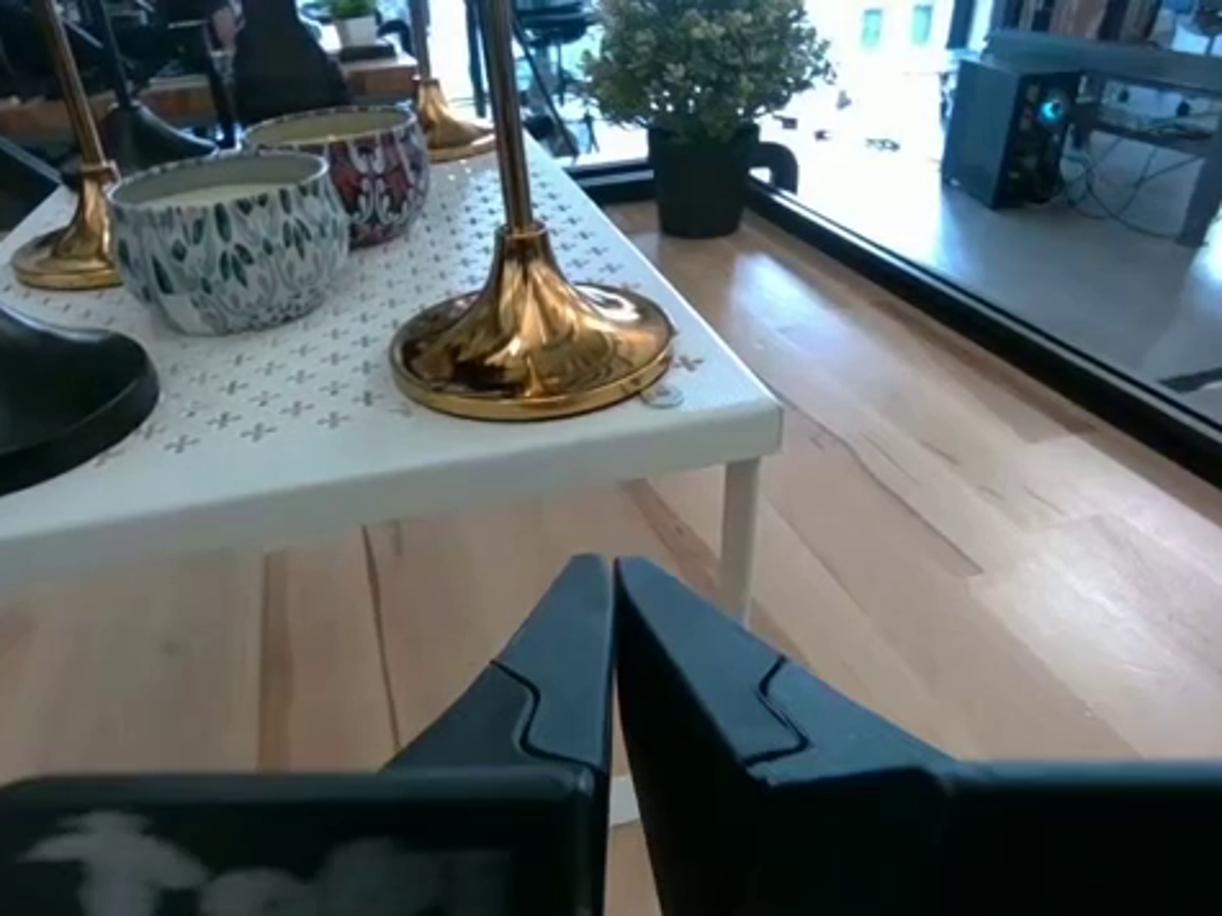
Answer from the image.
<question>If the round patterned candle jar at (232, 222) swapped spots with whatever lies at the centre of the frame, would the round patterned candle jar head left or right?</question>
<answer>right</answer>
<question>Which side of the round patterned candle jar, right or left in the image, would need padding to protect it from a sideways knock against the potted plant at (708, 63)?</question>
<answer>right</answer>
<question>To centre the gold holder at (63, 261) in the frame, would a right or left pan of the camera help?</question>
<answer>left</answer>
